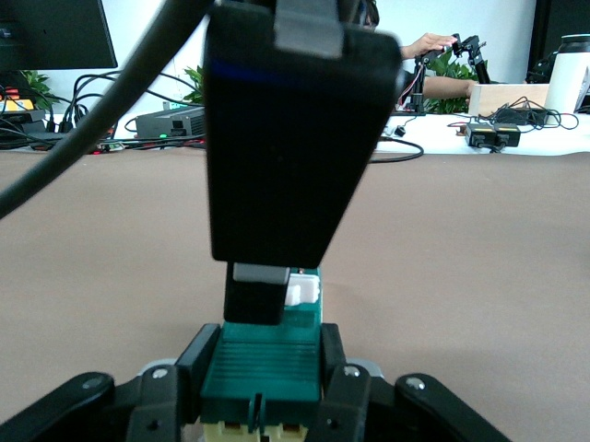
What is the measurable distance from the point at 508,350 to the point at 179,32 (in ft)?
0.65

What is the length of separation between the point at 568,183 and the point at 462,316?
0.34 metres

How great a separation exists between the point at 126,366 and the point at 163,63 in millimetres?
147

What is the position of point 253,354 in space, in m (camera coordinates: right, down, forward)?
(-0.017, 0.051, 0.140)

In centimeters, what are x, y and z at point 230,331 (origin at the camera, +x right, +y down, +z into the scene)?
(-2.8, 4.5, 15.0)

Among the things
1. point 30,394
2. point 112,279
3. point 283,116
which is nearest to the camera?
point 283,116

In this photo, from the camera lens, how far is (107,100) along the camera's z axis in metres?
0.10

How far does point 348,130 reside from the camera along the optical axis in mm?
82

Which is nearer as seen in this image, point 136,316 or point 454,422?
point 454,422

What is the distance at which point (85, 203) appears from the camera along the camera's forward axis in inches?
15.72

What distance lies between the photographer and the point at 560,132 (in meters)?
0.84

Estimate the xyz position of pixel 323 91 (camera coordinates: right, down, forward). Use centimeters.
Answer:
(0.5, -2.8, 7.6)

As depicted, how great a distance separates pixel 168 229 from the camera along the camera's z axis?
12.92 inches

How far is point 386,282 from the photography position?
0.24 m

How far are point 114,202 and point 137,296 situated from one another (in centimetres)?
21.3

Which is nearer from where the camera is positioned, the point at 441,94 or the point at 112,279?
the point at 112,279

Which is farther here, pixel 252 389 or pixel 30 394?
pixel 30 394

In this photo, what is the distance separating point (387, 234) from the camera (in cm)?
31.2

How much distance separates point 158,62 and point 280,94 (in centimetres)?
4.1

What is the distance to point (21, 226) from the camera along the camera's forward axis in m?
0.34

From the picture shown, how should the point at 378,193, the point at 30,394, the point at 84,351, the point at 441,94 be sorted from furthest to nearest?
1. the point at 441,94
2. the point at 378,193
3. the point at 84,351
4. the point at 30,394

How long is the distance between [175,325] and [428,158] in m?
0.48

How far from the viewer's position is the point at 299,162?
0.290 feet
